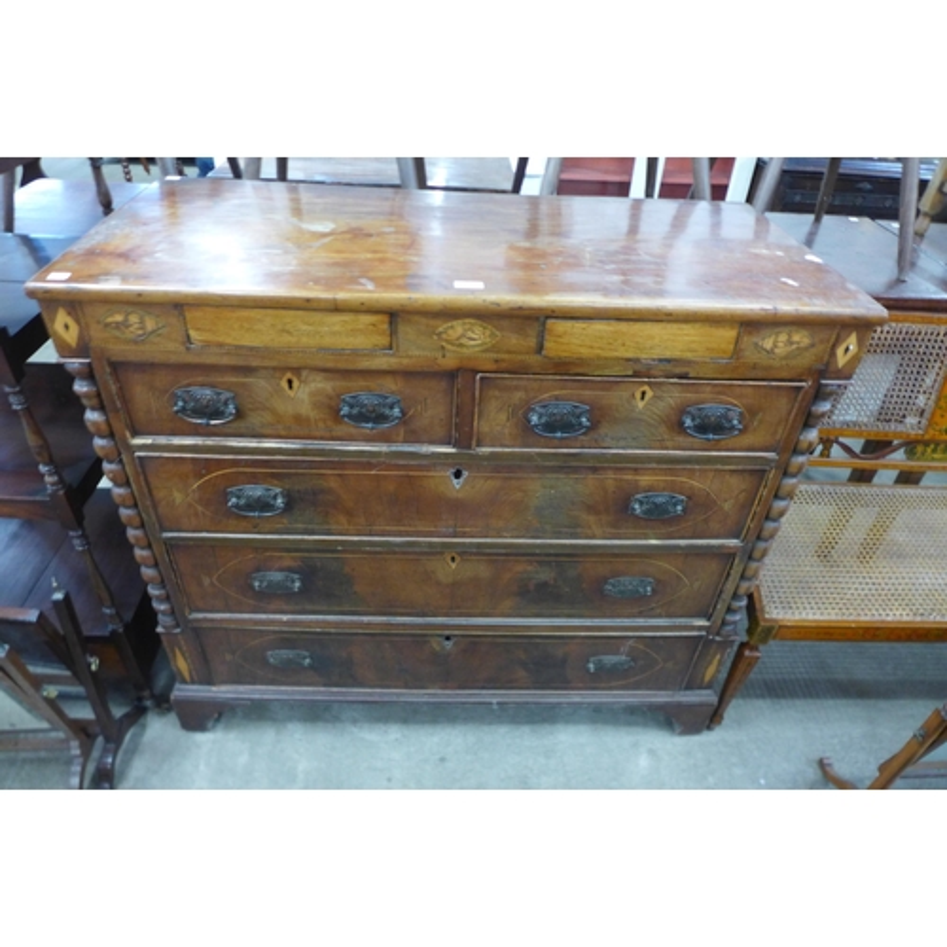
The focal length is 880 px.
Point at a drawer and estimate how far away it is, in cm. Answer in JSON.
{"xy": [446, 500], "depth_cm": 142.5}
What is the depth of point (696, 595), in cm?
158.5
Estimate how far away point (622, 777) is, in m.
1.787
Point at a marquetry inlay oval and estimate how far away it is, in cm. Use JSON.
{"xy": [133, 324], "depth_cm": 120.7}
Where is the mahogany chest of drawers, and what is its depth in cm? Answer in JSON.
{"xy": [451, 430], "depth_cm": 133.2}
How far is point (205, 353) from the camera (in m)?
1.235
